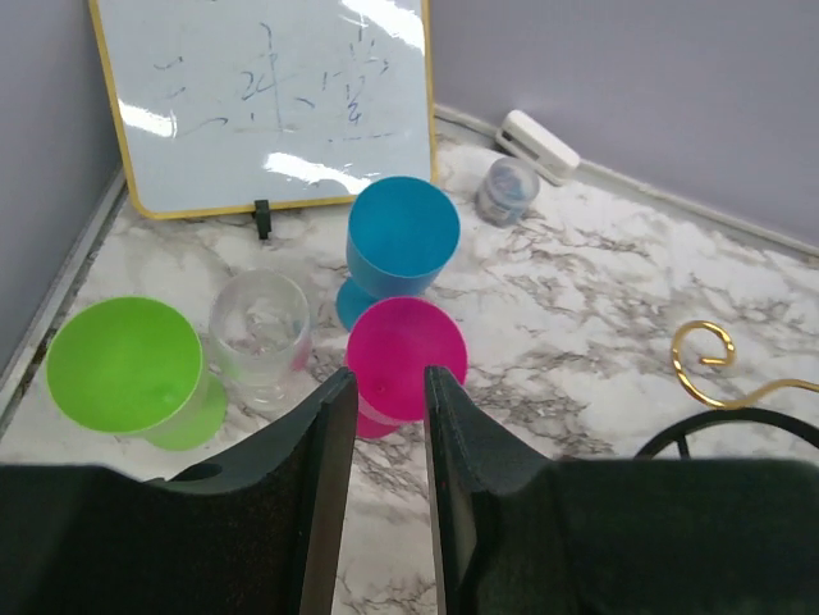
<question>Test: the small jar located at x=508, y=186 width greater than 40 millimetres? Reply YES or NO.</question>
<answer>YES</answer>
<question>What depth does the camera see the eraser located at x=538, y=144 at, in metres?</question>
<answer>roughly 0.596 metres</answer>
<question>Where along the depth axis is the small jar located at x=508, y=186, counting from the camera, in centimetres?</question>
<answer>roughly 53.7 centimetres</answer>
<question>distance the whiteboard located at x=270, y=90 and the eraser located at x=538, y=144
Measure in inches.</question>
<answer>roughly 12.2 inches</answer>
